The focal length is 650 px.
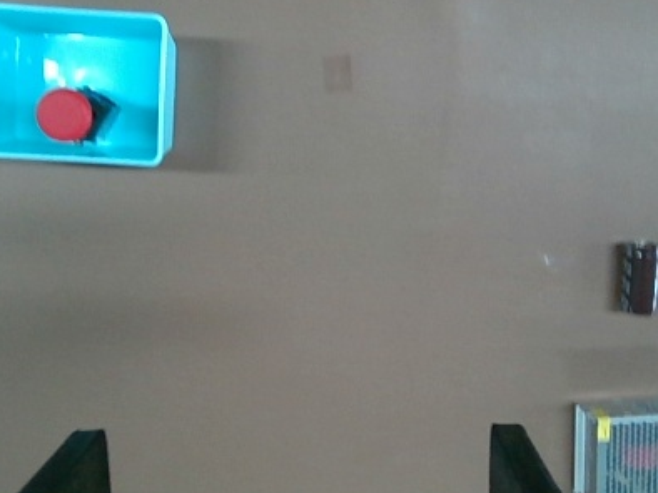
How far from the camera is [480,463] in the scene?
0.600 m

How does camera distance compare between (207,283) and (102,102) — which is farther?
(207,283)

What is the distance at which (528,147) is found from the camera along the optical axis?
55.3 centimetres

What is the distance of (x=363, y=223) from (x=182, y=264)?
158mm

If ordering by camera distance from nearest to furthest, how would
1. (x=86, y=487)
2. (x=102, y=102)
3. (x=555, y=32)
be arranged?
1. (x=86, y=487)
2. (x=102, y=102)
3. (x=555, y=32)

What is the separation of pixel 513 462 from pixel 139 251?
46.6 centimetres

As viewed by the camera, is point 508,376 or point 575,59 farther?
point 508,376

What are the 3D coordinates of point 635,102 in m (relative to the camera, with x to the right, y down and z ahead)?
(0.268, -0.126, 0.550)

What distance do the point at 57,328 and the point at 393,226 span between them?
0.299m

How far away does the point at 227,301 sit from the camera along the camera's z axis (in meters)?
0.564

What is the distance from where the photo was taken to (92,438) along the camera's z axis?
0.147 metres

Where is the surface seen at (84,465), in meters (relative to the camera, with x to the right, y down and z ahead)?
(-0.052, 0.046, 0.141)

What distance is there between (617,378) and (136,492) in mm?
443

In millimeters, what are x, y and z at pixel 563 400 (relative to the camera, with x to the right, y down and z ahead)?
(214, 139, 593)

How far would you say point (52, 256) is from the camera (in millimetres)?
551

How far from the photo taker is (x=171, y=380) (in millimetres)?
573

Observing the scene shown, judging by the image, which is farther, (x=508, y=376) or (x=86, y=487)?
(x=508, y=376)

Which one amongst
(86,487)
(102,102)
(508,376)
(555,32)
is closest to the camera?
(86,487)

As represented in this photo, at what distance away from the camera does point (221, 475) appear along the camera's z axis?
0.590 m

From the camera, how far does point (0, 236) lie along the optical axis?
1.792 ft

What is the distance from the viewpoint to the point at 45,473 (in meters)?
0.132

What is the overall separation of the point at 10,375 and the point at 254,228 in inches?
9.60

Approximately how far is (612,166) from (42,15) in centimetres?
47.8
